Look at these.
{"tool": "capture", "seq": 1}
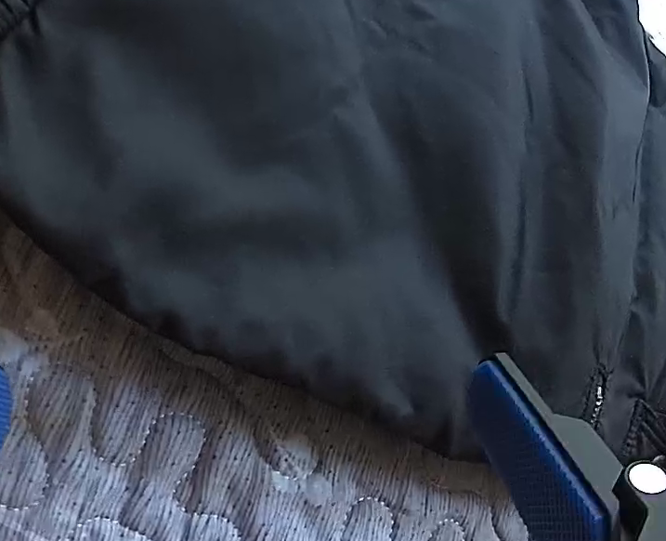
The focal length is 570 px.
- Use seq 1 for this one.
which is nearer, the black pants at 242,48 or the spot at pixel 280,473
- The black pants at 242,48.
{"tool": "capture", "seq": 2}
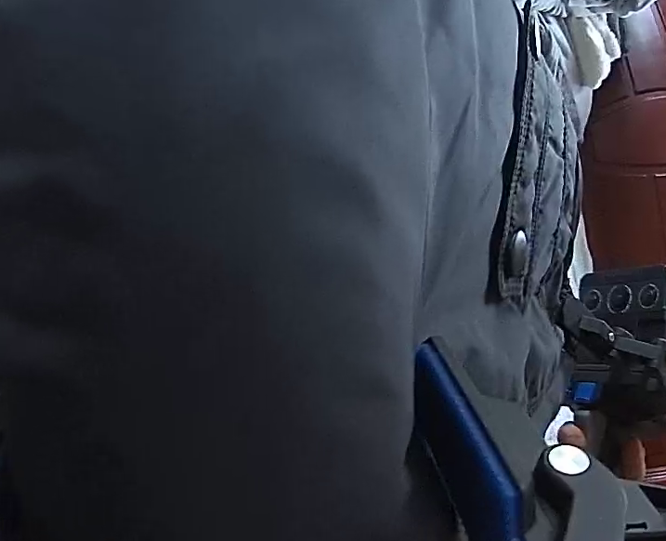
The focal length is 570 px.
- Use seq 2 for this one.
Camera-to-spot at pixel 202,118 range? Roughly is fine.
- Approximately 85 mm.
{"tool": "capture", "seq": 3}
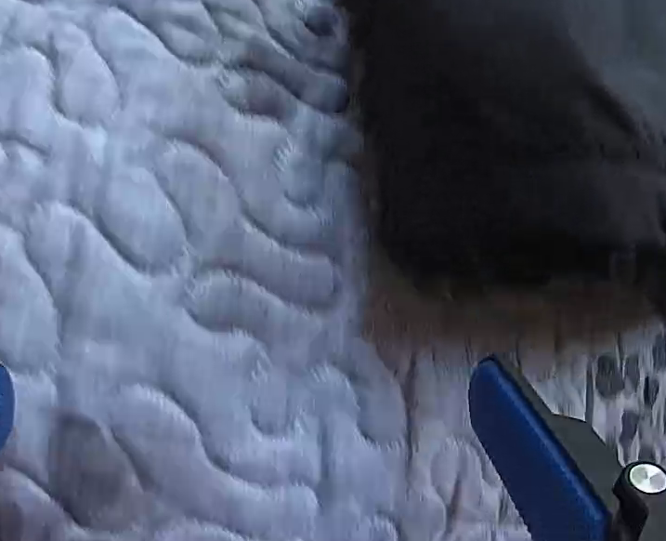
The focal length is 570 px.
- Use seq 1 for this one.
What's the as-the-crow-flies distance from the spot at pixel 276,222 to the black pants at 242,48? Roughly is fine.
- Approximately 46 mm.
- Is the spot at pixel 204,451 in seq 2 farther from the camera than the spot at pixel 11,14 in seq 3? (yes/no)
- No.
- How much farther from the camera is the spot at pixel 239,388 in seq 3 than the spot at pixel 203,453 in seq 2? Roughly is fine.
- 47 mm.
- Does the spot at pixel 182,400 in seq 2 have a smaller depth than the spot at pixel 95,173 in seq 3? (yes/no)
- Yes.
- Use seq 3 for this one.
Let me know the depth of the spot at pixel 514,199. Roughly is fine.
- Approximately 125 mm.
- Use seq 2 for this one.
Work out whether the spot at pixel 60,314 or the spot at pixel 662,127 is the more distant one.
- The spot at pixel 662,127.
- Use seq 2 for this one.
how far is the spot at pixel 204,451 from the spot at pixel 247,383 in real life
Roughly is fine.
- Approximately 13 mm.
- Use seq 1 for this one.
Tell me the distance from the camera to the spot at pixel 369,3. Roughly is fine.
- Approximately 164 mm.
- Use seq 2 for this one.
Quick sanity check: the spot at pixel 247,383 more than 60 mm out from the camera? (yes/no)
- Yes.
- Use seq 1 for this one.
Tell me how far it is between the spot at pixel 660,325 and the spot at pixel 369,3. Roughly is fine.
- Approximately 175 mm.
